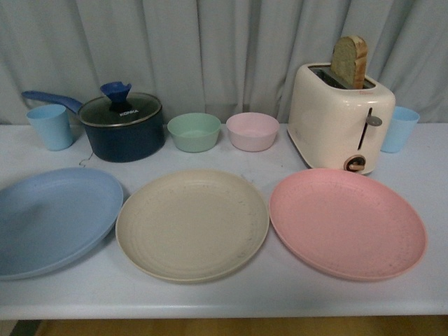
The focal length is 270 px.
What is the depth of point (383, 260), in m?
0.38
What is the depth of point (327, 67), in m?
0.58
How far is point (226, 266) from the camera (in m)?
0.35
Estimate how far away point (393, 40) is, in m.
0.58
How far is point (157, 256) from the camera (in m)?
0.38
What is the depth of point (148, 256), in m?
0.38
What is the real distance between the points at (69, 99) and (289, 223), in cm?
54.1
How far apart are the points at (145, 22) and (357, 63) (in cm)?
40.7
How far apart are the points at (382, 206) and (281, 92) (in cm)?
33.4
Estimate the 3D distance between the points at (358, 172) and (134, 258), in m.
0.41
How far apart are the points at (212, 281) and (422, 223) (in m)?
0.32
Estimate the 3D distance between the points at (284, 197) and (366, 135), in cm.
17.3
